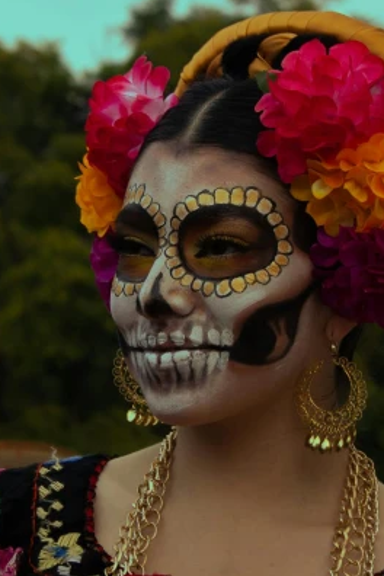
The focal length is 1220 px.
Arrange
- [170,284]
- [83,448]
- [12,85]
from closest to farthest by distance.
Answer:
[170,284] → [83,448] → [12,85]

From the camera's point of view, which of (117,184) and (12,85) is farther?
(12,85)

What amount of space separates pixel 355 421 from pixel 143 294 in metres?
0.58

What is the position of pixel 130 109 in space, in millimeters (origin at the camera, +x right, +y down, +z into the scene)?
(-140, -403, 2752)

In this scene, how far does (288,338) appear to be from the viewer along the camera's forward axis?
246cm

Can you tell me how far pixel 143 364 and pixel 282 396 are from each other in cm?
33

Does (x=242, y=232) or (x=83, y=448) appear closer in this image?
(x=242, y=232)

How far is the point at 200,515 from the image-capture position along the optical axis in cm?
261

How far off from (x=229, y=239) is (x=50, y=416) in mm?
11135

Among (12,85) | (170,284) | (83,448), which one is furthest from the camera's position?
(12,85)

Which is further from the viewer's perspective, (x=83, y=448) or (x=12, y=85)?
(x=12, y=85)

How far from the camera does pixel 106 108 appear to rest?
2.78 m

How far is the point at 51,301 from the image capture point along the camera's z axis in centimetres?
1326

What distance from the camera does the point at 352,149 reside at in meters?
2.47

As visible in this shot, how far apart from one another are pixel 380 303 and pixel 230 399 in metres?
0.39

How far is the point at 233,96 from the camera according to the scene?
259 centimetres

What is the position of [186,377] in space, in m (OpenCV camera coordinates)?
(-0.01, 0.18, 2.39)

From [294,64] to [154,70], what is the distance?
1.43ft

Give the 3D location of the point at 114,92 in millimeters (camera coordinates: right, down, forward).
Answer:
(-178, -449, 2793)

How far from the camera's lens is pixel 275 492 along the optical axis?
2.59 metres

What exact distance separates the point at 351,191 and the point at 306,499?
67cm

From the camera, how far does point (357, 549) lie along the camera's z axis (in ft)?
8.30

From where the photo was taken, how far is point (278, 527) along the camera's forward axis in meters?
2.56
